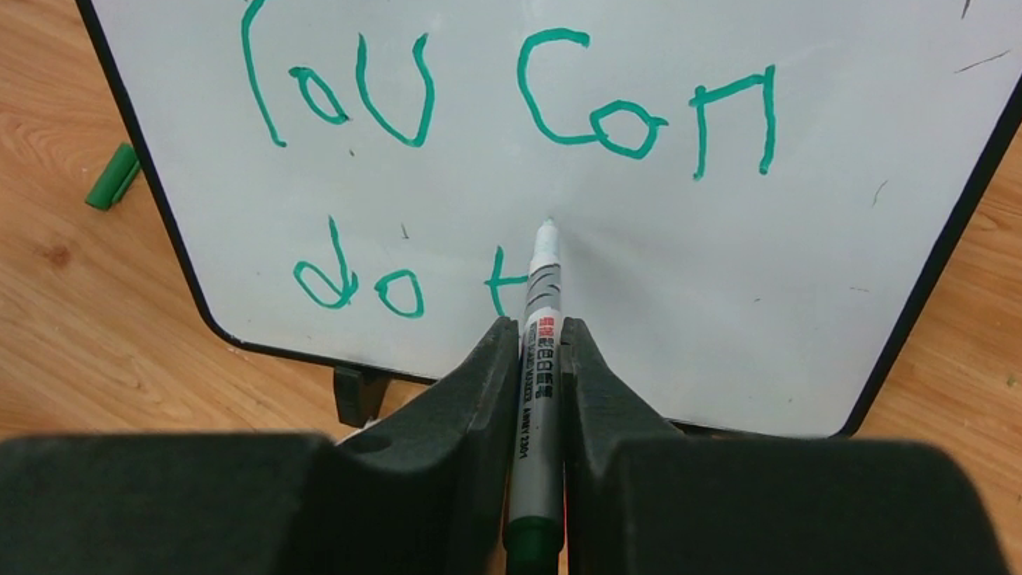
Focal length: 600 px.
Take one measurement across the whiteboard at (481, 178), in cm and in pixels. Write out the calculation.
Actual size ≈ 29.9 cm
Opposite edges: (149, 178), (987, 178)
Size in pixels = 987 - 149 = 838 px
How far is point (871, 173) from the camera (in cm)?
18.4
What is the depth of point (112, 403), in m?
0.306
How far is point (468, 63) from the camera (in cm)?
18.9
